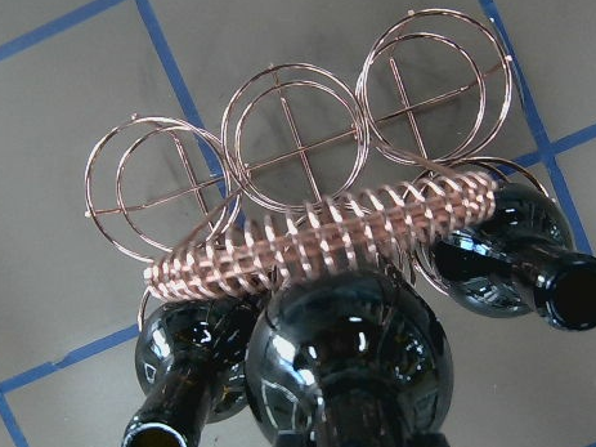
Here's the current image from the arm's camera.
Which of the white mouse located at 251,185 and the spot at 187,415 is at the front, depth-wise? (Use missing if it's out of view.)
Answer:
missing
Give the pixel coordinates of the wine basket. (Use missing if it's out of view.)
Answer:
325,233
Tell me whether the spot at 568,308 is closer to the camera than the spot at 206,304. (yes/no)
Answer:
yes
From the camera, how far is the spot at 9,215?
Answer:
48 cm
